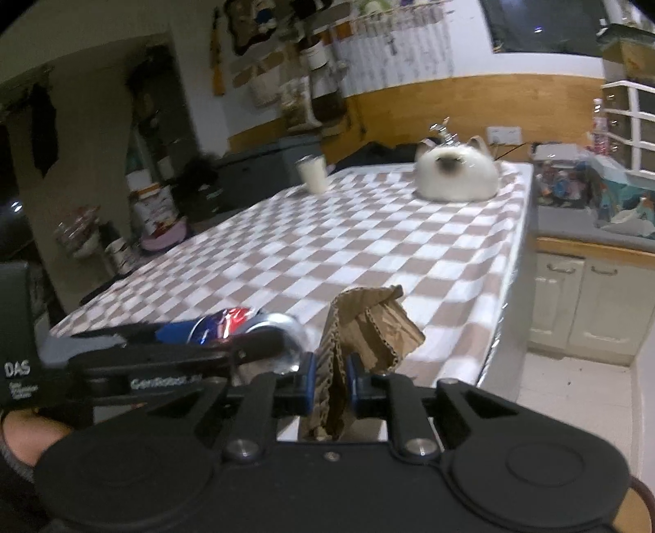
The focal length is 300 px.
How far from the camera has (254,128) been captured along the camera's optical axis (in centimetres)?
203.4

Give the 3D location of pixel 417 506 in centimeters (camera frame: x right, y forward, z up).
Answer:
(1.4, 3.9, -3.6)

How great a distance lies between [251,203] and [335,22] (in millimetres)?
1257

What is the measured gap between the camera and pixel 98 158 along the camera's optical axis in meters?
1.81

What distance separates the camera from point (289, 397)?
8.8cm

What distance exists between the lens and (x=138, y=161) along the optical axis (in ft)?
7.03

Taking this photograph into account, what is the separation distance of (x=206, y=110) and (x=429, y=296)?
2545 mm

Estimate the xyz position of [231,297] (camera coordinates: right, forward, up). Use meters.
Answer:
(-0.138, 0.395, -0.018)

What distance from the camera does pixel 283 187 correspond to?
1.66m

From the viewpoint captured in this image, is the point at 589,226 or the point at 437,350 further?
the point at 589,226

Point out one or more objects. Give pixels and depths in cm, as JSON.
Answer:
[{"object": "low cabinet", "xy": [589, 294], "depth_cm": 76.9}]

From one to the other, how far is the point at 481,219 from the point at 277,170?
141.8 centimetres

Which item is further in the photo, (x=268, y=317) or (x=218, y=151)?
(x=218, y=151)

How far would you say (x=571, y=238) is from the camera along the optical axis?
0.74 meters

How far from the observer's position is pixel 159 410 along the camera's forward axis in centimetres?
6.6

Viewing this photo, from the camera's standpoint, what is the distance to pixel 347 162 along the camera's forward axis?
126.8 centimetres

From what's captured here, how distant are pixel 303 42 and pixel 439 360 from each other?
191.5 centimetres

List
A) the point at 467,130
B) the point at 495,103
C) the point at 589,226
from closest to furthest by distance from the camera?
the point at 589,226 < the point at 495,103 < the point at 467,130
